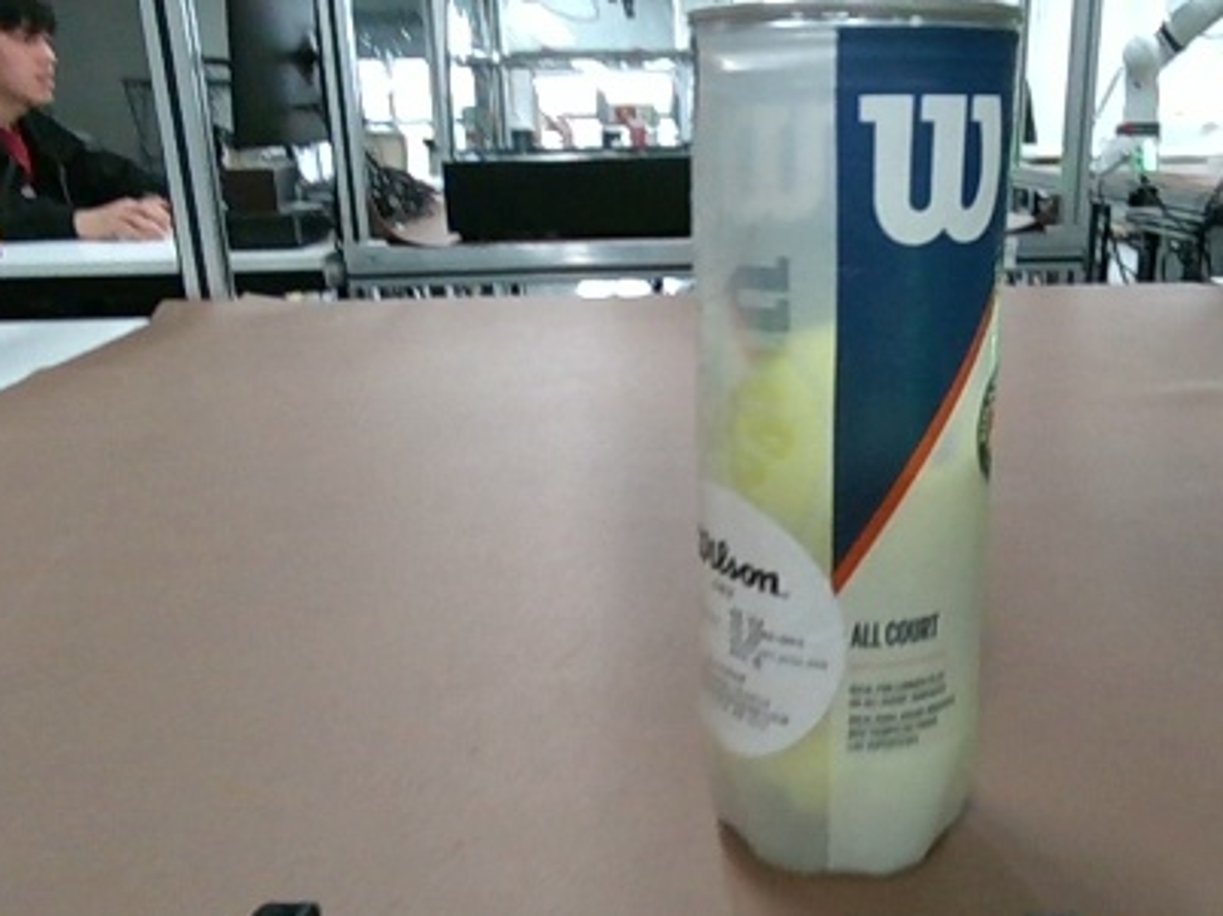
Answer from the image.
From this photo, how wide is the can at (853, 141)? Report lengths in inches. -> Around 2.7 in
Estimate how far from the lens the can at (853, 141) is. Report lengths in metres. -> Around 0.242 m
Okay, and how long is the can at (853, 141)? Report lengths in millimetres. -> Around 208 mm
